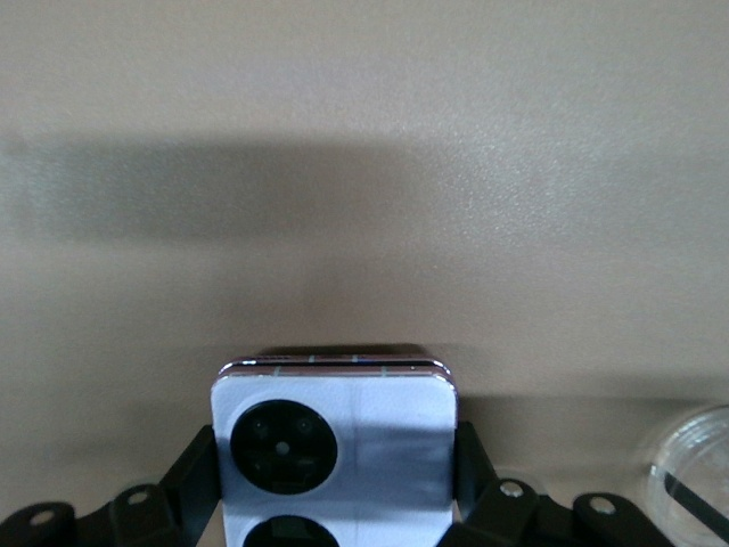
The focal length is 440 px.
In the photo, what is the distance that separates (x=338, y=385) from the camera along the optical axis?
0.433 ft

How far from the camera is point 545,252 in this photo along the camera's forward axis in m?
0.143

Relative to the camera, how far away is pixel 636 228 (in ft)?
0.464

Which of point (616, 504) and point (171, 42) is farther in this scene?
point (171, 42)

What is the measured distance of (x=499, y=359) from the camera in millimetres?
150

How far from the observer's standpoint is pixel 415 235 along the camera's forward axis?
142 mm

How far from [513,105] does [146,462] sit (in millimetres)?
174

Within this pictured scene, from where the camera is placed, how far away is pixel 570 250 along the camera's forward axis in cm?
14.3

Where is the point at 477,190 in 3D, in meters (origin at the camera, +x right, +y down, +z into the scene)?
(0.035, -0.027, 0.139)

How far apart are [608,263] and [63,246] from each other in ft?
0.587

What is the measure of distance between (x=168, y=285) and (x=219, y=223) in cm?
2.7

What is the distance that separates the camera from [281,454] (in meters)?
0.136

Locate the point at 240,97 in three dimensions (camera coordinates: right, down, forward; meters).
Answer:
(-0.039, -0.054, 0.134)

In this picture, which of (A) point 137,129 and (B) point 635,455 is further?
(B) point 635,455

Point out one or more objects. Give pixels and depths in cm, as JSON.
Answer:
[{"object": "phone", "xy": [334, 448], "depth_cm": 13.5}]

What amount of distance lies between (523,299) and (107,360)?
0.143 meters

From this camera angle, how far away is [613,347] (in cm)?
14.9
